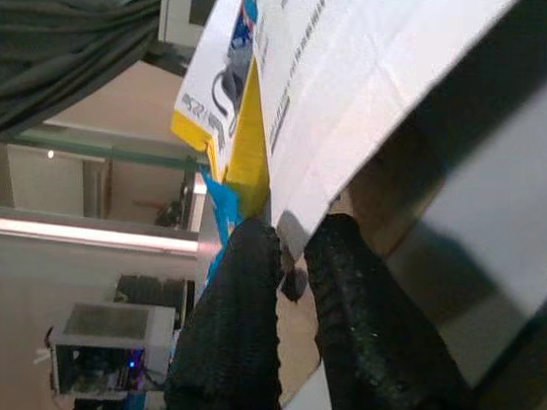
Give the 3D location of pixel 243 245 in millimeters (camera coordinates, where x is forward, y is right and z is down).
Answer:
(81, -6, 8)

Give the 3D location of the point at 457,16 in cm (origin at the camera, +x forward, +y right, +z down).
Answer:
(5.6, 2.5, -2.6)

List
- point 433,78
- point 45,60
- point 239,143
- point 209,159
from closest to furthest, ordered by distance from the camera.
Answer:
point 433,78
point 239,143
point 209,159
point 45,60

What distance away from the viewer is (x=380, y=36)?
2.72 inches

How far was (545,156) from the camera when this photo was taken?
2.53 inches

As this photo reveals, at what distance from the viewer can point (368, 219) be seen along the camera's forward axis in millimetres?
108

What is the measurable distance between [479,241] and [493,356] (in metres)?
0.020

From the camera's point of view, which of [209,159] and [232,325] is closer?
[232,325]

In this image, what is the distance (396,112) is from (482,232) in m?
0.029

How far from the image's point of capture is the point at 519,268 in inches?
2.63

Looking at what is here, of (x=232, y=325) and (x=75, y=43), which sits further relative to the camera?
(x=75, y=43)

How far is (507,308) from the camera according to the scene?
68 millimetres

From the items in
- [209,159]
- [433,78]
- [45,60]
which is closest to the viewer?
[433,78]

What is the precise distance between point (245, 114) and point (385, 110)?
0.143m

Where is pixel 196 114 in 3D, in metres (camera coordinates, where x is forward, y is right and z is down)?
(0.306, -0.060, -0.069)

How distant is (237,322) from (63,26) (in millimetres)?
1246

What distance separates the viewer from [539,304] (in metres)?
0.063

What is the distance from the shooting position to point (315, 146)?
3.57 inches

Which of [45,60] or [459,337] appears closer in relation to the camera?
[459,337]

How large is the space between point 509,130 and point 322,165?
0.035 metres

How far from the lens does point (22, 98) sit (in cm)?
111.3

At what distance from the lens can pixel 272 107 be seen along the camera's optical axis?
5.12 inches

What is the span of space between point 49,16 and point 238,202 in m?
1.100
